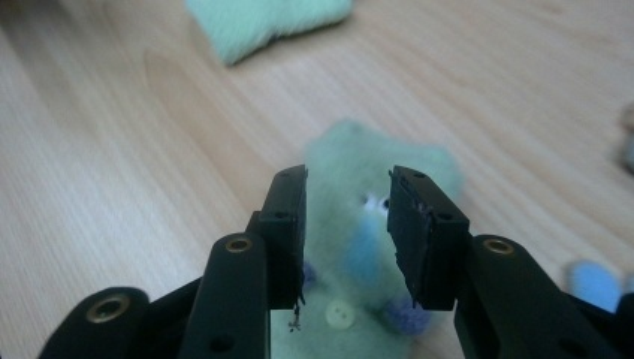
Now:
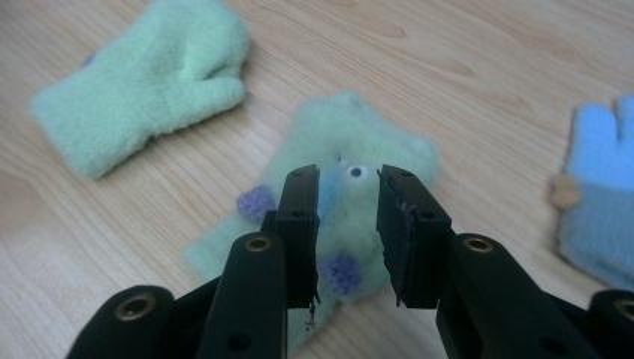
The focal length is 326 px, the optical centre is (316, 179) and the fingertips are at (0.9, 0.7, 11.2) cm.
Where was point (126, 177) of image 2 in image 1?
[252, 68]
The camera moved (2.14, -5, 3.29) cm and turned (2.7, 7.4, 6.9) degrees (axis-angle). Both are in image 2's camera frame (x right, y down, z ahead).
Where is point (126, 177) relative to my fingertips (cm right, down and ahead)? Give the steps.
Same point in image 1: (252, 68)
Lens distortion: small
Without the rotation = (252, 68) rotated by (-2.7, -7.4, -6.9) degrees = (196, 92)
Parallax in y = 92 - 177 = -85 px
Pixels from centre = 92 - 179 = -87 px
Depth = (focal length * move down - pixels from centre * move ahead) / parallax = (326 * (-5) - (-87) * 3.29) / (-85) = (-1630 - (-286.23)) / (-85) = -1343.77 / (-85) = 15.8 cm
Right of the camera = (x - centre x) * depth / focal length = (126 - 316) * 15.8 / 326 = -9.2 cm
Down from the camera = (y - centre y) * depth / focal length = (177 - 179) * 15.8 / 326 = -0.1 cm
From the fingertips = (right, down, depth) - fingertips = (-9.2, -0.1, 15.8) - (0.9, 0.7, 11.2) = (-10.1, -0.8, 4.6) cm
Is that point where the fingertips would close? no
